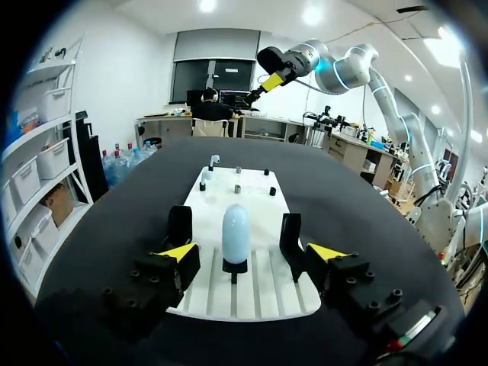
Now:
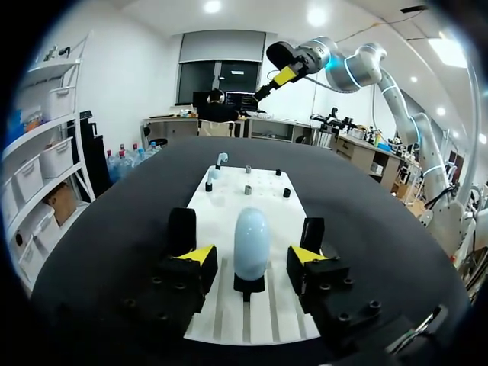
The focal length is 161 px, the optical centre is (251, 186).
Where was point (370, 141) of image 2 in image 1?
[363, 139]
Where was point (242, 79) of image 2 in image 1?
[235, 77]
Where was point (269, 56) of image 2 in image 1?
[259, 60]
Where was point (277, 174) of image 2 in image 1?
[266, 174]
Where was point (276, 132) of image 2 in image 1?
[269, 130]
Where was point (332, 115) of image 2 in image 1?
[325, 113]
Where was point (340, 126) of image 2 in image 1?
[333, 124]
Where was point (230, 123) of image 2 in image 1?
[224, 122]
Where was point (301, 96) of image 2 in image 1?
[294, 94]
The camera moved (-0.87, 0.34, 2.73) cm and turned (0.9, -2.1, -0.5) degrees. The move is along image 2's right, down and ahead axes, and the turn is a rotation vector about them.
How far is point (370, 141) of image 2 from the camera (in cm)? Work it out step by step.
In image 1: (363, 139)
Lens distortion: too large to triangulate
Estimated depth ≈ 203.4 cm
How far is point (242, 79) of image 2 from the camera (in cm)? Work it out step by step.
In image 1: (235, 77)
Lens distortion: too large to triangulate
Estimated depth ≈ 245.1 cm
